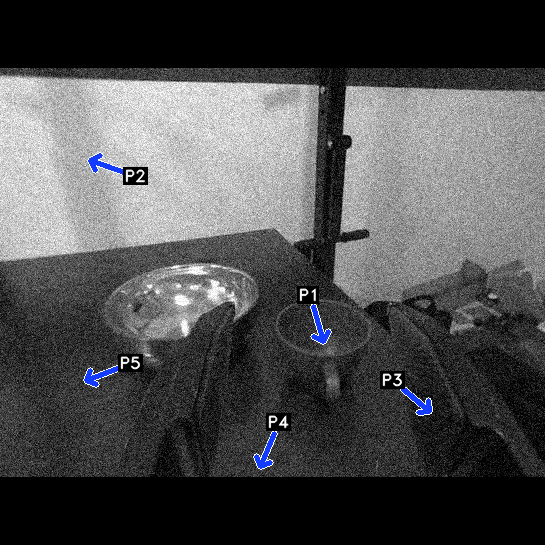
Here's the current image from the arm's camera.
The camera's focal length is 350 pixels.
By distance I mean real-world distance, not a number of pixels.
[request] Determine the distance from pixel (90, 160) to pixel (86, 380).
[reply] They're about 68.8 centimeters apart.
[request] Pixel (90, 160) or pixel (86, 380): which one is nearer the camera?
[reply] It looks like pixel (86, 380) is nearer.
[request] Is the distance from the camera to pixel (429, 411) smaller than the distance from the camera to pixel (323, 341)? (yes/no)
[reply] yes
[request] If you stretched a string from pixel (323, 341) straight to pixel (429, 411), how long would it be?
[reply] Best guess: 29.1 centimeters.
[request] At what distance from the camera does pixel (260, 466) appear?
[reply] Around 26.1 centimeters.
